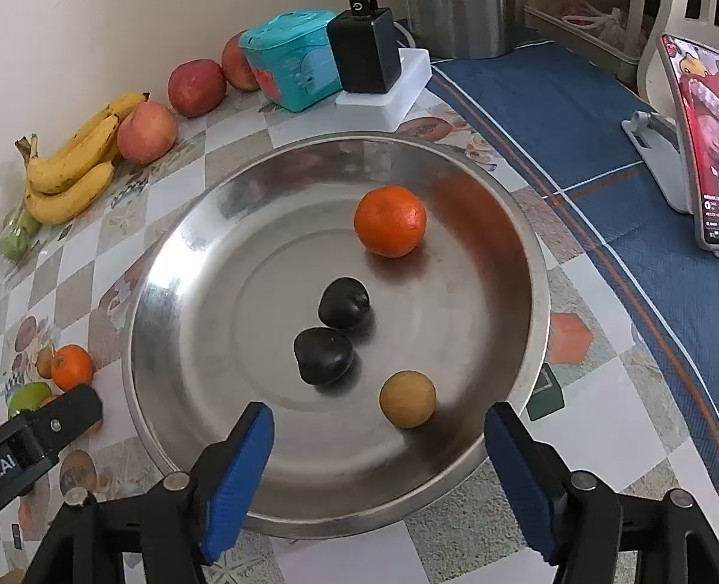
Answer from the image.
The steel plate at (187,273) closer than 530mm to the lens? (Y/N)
Y
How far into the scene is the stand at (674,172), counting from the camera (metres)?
Approximately 0.200m
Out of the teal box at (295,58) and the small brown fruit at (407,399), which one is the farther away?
The teal box
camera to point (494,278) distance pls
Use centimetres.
Approximately 18.2cm
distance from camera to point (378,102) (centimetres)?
Approximately 25.6cm
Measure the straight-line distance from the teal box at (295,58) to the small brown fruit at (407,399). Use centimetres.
Approximately 28.9cm
